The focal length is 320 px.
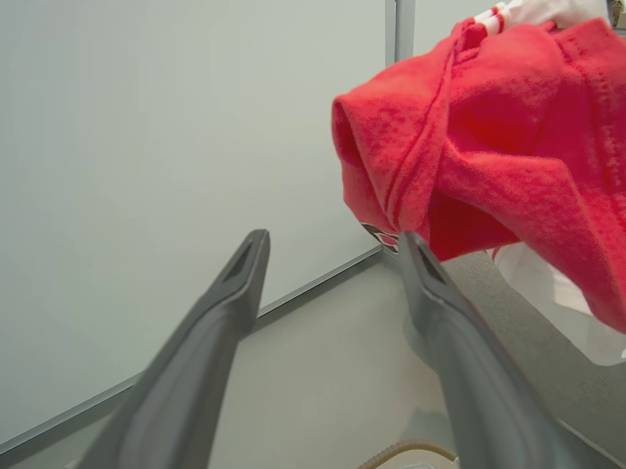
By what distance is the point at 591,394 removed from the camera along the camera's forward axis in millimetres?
377

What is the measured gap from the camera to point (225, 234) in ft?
2.02

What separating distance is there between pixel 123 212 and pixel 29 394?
349 mm

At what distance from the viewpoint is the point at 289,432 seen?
57.6 cm

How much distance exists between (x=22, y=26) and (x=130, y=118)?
14.8 cm

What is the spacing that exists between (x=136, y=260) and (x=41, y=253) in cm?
12.5

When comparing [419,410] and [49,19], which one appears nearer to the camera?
[49,19]

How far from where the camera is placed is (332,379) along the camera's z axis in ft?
2.14

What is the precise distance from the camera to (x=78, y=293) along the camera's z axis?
508 millimetres

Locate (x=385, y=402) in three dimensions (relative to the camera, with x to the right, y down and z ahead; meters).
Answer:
(0.137, 0.316, 0.604)

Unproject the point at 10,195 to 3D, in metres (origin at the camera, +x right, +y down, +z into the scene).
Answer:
(-0.392, -0.051, 0.410)

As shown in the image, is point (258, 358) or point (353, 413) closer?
point (353, 413)

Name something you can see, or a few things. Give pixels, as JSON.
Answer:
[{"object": "shirt", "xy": [508, 161]}]

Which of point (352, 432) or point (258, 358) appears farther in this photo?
point (258, 358)

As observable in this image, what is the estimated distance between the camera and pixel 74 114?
1.356ft

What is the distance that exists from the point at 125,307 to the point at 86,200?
201mm

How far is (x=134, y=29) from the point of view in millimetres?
410

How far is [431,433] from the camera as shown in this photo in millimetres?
545
